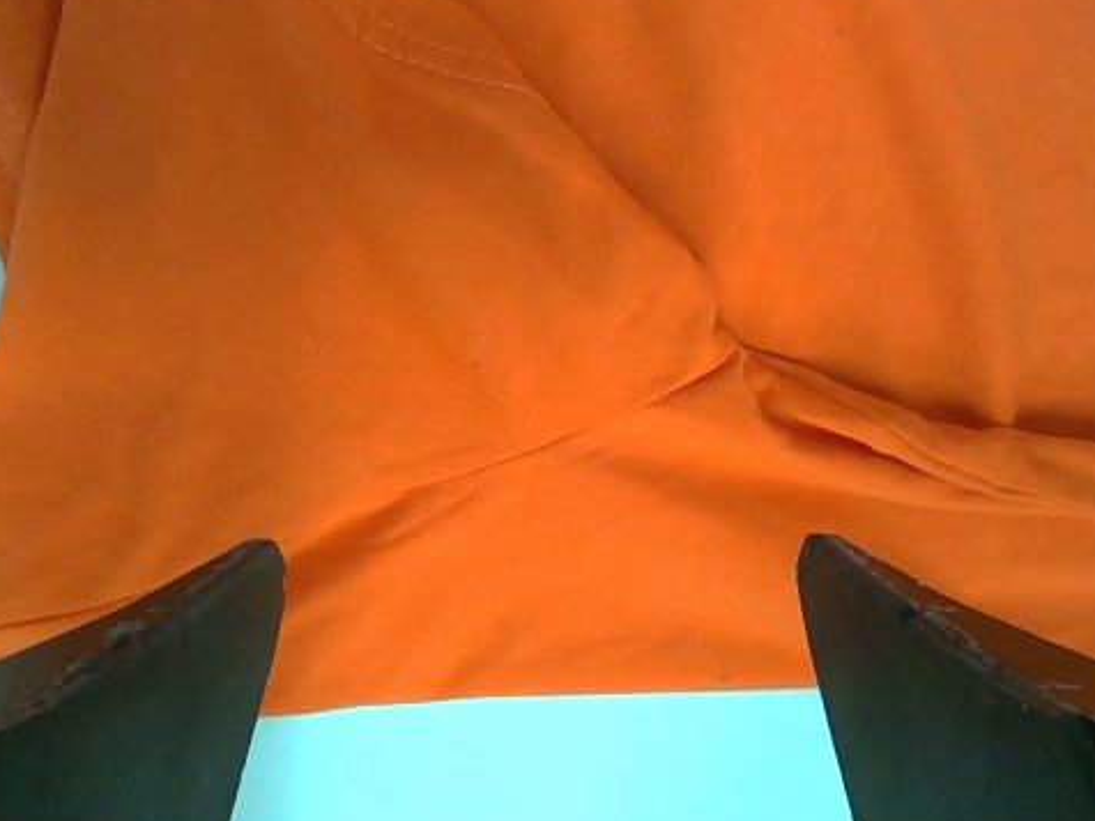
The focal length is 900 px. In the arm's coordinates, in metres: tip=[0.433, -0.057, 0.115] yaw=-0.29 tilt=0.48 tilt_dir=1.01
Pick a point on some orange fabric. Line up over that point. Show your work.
Orange fabric: at (532, 261)
Going straight down, the gripper lands at: (493, 384)
Error right in the image ≈ 0.011 m
Error up in the image ≈ 0.029 m
Image right, in the arm's axes = (cos(yaw), sin(yaw)) = (cos(-0.29), sin(-0.29)) = (0.958, -0.286)
Image up, in the arm's axes = (-sin(yaw), cos(yaw)) = (0.286, 0.958)
Move = error right · image right + error up · image up = 0.011 · (0.958, -0.286) + 0.029 · (0.286, 0.958) = (0.019, 0.025) m
New position = tip + move = (0.433, -0.057) + (0.019, 0.025) = (0.452, -0.032) m
Distance to move = √(0.019² + 0.025²) = 0.031 m
Lined up to begin with (within 0.02 m)? 0.031 ≥ 0.02, so no
